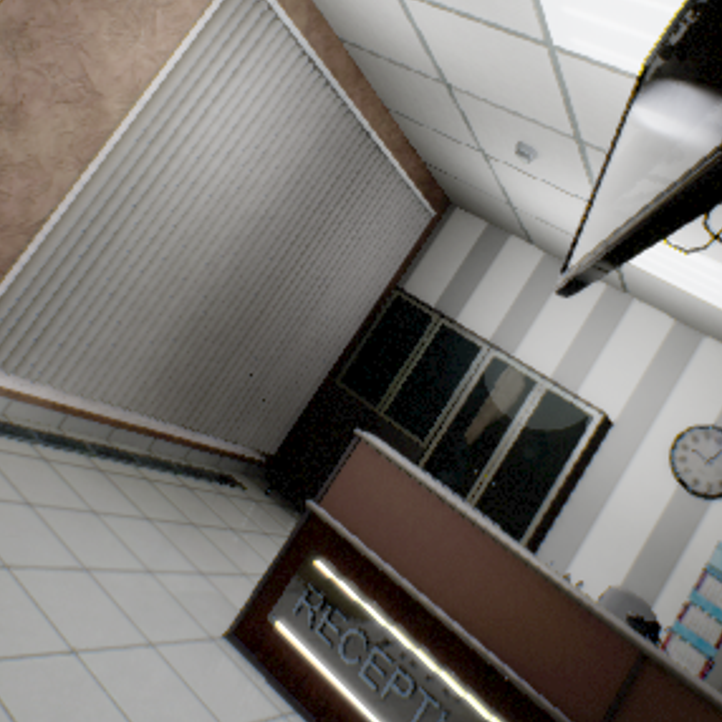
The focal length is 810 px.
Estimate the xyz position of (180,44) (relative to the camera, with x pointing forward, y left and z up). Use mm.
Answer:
(4513, 1067, 1878)

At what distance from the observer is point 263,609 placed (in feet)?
14.2

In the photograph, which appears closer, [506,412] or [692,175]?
[692,175]

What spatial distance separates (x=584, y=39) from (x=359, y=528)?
2593 mm

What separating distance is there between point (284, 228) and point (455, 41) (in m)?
2.23

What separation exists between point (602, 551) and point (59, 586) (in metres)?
4.65

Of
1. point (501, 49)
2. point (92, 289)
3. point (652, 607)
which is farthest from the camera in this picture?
point (652, 607)

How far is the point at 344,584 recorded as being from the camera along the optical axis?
13.7ft

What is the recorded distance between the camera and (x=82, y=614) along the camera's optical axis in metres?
3.65

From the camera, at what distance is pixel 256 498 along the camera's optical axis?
7.28 metres

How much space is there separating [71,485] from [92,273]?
3.99ft

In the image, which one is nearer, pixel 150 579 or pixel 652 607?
pixel 150 579

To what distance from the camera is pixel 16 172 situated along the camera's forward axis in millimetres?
4237

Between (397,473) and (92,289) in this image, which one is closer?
(397,473)

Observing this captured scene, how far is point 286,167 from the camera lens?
5.76 metres

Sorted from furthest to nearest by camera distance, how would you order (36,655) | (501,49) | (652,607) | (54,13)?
(652,607) → (501,49) → (54,13) → (36,655)

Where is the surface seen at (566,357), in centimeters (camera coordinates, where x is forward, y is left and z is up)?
(744, -187, 9)

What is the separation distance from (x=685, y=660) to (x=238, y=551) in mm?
3518

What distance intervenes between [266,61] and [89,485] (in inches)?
110

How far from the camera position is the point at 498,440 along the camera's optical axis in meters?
6.94

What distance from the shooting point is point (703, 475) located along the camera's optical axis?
6.76m

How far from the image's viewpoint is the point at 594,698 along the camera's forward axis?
367cm

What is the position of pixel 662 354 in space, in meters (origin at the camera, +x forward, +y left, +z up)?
(7.13, -2.63, 0.11)
